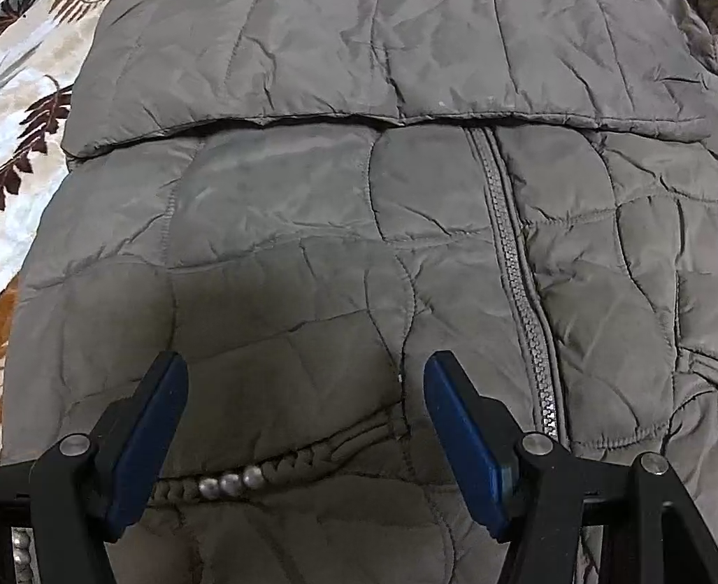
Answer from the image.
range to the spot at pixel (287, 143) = 19.9 cm
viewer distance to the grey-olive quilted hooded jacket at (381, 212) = 18.3 cm
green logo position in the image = not in this picture
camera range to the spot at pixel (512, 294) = 16.6 cm
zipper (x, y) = (521, 282)
